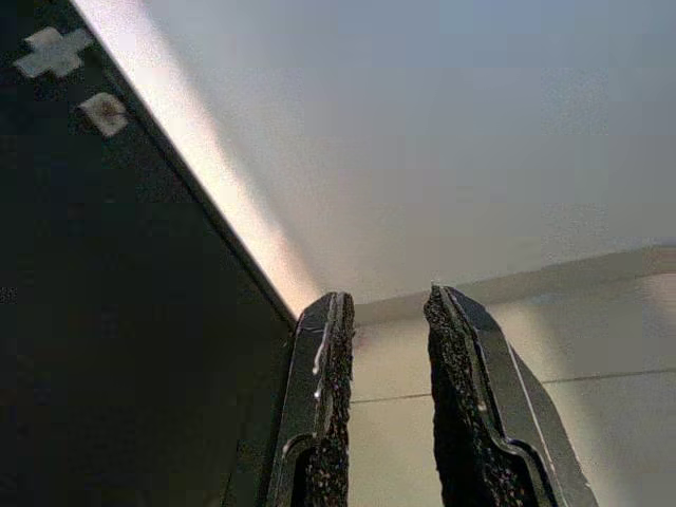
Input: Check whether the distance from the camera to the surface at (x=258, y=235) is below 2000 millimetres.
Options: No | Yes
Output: Yes
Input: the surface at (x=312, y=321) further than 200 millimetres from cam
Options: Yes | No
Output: No
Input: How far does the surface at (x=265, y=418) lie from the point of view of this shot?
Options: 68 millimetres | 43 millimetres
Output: 68 millimetres
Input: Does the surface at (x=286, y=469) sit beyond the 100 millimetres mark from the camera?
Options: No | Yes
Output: No
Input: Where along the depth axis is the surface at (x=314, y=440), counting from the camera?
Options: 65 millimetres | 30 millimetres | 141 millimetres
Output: 65 millimetres
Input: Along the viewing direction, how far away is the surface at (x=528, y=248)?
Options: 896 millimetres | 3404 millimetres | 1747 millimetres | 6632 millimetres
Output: 896 millimetres
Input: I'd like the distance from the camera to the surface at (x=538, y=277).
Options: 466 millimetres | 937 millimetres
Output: 937 millimetres
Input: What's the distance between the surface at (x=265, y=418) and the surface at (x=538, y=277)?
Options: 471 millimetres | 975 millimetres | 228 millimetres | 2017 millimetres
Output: 975 millimetres
